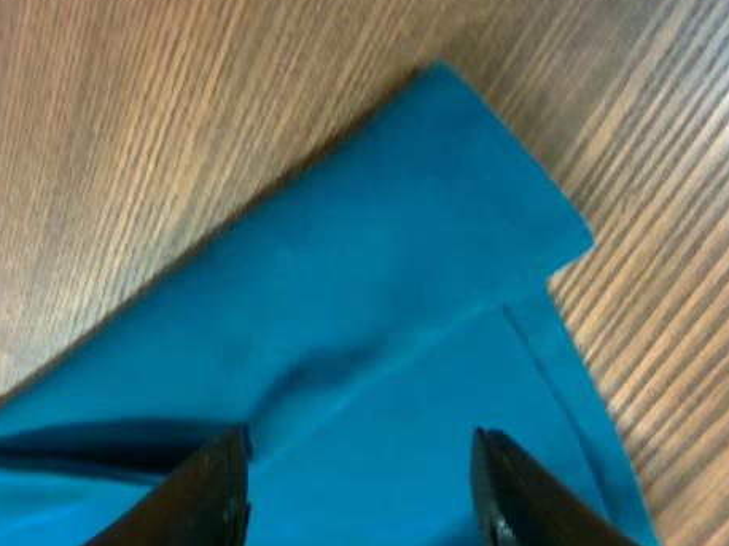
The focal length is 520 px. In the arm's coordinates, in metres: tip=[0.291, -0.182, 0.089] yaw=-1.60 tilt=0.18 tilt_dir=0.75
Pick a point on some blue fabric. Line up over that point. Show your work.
Blue fabric: at (352, 331)
Spot straight below the gripper: (406, 278)
Gap right in the picture ≈ -0.020 m
Gap up in the picture ≈ -0.024 m
Picture right, in the arm's axes = (cos(yaw), sin(yaw)) = (cos(-1.60), sin(-1.60)) = (-0.029, -1.000)
Picture up, in the arm's axes = (-sin(yaw), cos(yaw)) = (1.000, -0.029)
Move = gap right × picture right + gap up × picture up = -0.020 × (-0.029, -1.000) + (-0.024) × (1.000, -0.029) = (-0.023, 0.021) m
Goal = tip + move = (0.291, -0.182) + (-0.023, 0.021) = (0.268, -0.161) m
Distance to move = √((-0.023)² + 0.021²) = 0.031 m
Already lined up (within 0.02 m)? 0.031 ≥ 0.02, so no
